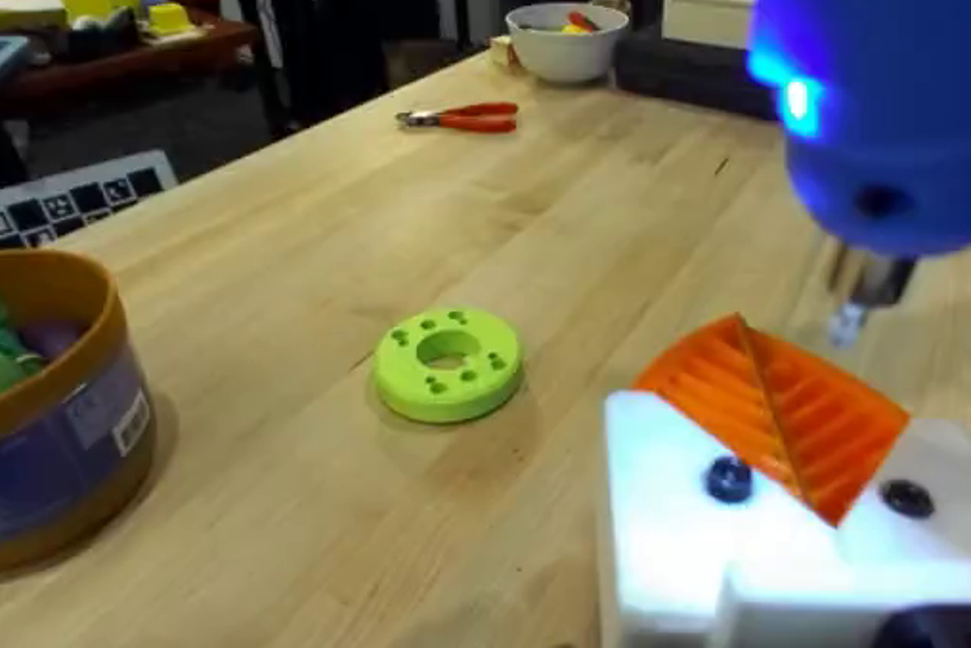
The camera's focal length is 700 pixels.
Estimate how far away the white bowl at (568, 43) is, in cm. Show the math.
Physical size ≈ 12.5 cm
Opposite edges: (511, 43), (614, 43)
Apparent size = 614 - 511 = 103 px
Distance from the camera = focal length * physical size / apparent size = 700 * 12.5 / 103 = 85.0 cm
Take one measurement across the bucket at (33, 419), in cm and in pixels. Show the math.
Physical size ≈ 14.9 cm
Opposite edges: (61, 251), (61, 551)
Apparent size = 551 - 251 = 300 px
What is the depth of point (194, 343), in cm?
45.6
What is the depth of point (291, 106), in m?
2.695
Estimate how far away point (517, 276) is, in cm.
52.2
